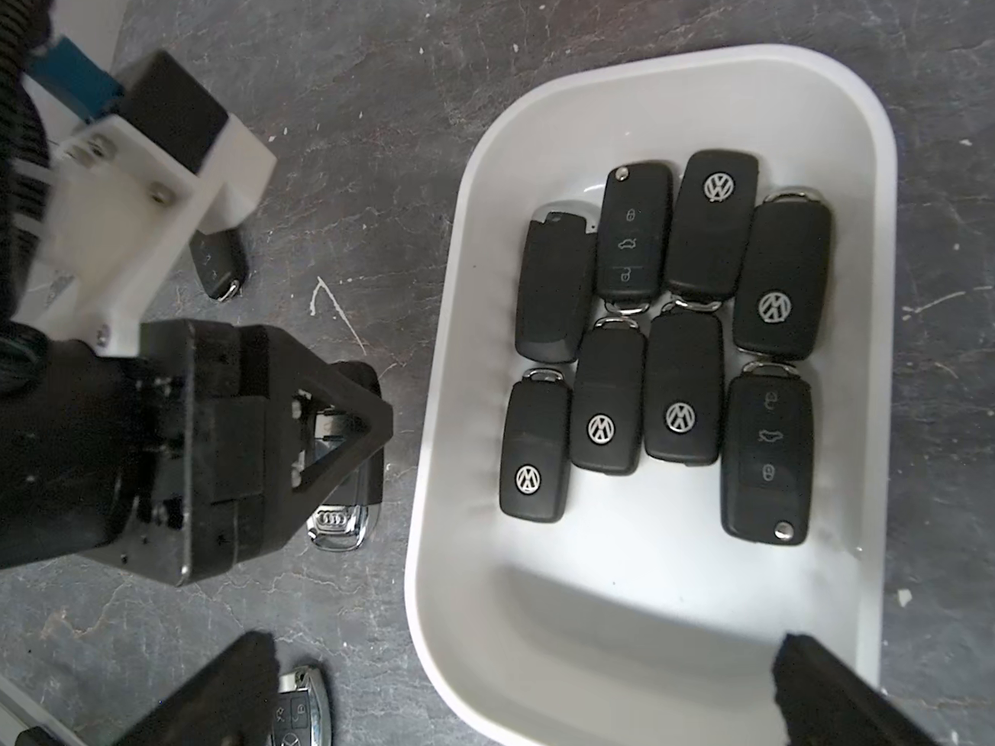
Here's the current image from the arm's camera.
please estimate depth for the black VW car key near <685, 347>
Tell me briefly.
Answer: The camera sees the black VW car key near <685, 347> at a depth of 0.227 metres.
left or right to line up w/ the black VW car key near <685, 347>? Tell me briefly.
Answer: In this image, the black VW car key near <685, 347> sits on the gripper's right.
